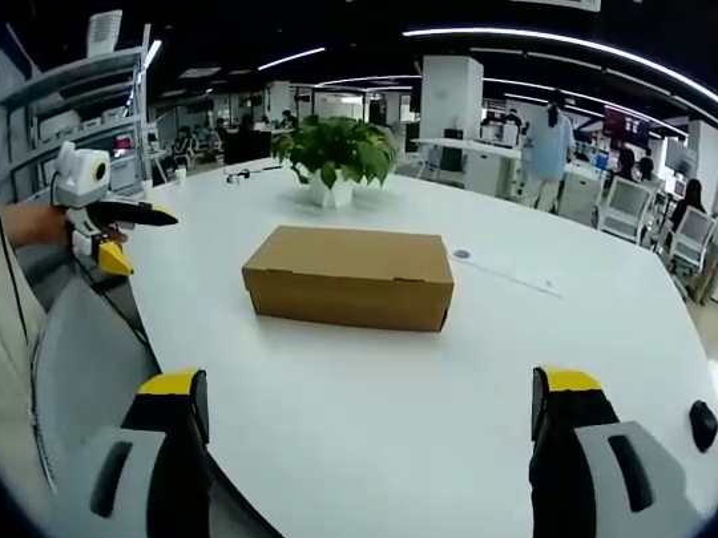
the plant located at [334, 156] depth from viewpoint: 743 mm
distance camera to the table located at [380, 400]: 303 mm
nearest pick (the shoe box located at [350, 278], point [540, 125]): The shoe box located at [350, 278]
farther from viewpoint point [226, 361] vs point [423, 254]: Point [423, 254]
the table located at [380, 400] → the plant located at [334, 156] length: 653 mm
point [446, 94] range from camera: 4622 mm
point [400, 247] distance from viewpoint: 434 mm
